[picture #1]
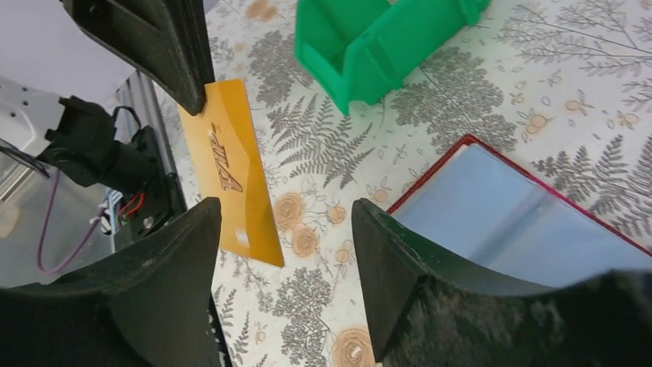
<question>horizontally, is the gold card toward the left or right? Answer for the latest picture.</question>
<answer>left</answer>
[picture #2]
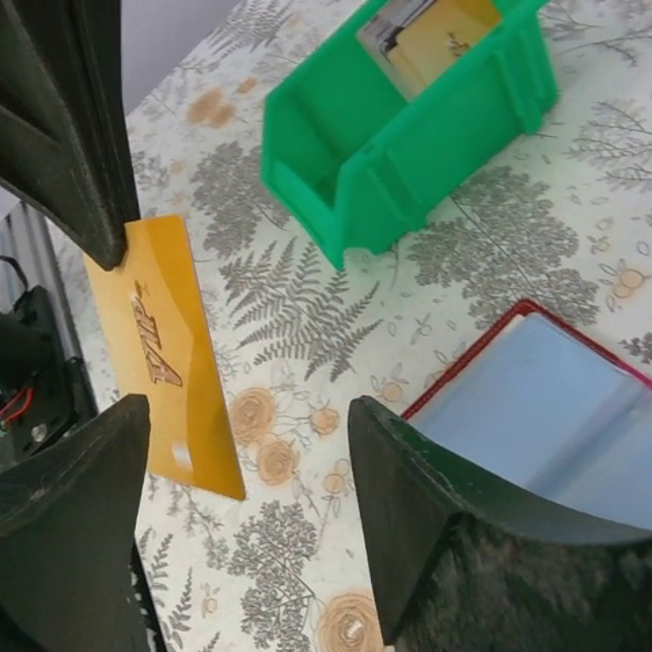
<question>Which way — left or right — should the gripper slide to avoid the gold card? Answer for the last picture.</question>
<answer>right</answer>
